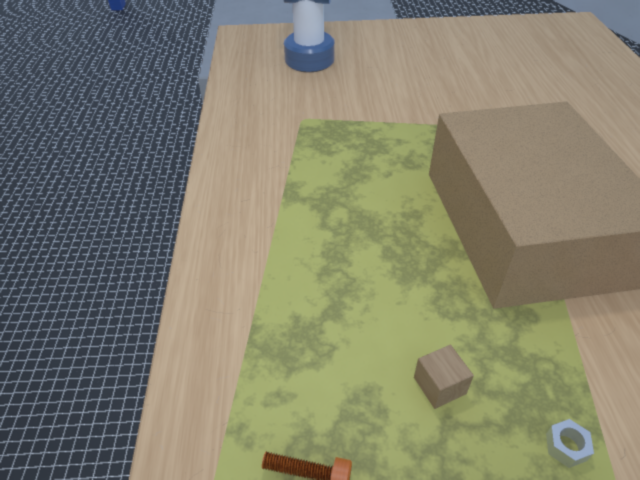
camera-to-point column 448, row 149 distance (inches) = 20.2
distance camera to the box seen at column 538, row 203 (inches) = 16.8
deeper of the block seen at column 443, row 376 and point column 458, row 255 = point column 458, row 255
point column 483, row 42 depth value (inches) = 32.3
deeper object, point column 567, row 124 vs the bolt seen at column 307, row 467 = point column 567, row 124
